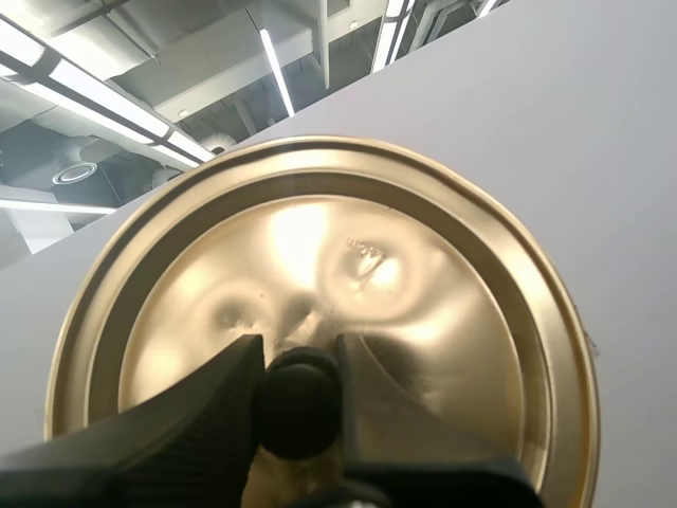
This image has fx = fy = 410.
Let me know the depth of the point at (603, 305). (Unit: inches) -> The distance between the lens and the point at (603, 305) is 12in.
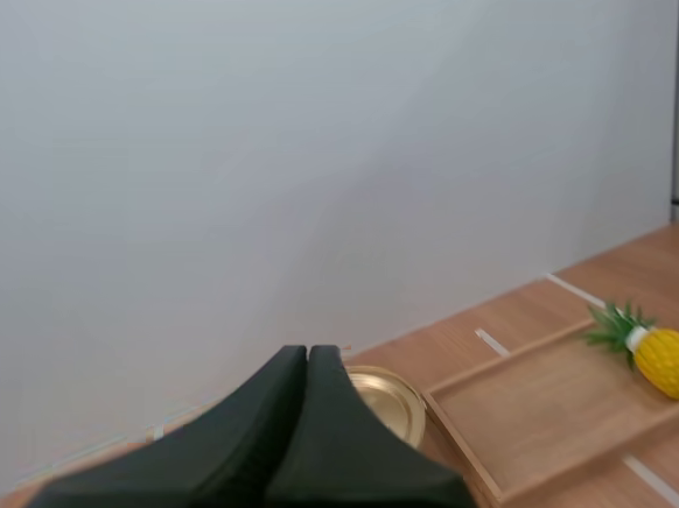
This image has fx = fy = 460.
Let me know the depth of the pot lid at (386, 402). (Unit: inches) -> The distance between the lens and the pot lid at (386, 402) is 18in.
